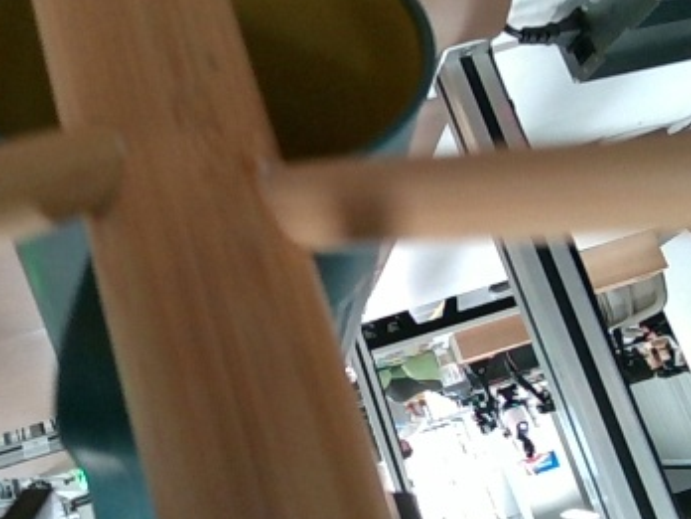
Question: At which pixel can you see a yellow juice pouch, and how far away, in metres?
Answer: I can't see the yellow juice pouch here.

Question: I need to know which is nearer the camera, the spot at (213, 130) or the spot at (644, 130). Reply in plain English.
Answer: Should be the spot at (213, 130).

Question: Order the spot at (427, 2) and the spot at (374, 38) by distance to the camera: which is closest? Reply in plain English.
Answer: That would be the spot at (374, 38).

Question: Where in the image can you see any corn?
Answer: I'd need a view that shows the corn, and this one doesn't.

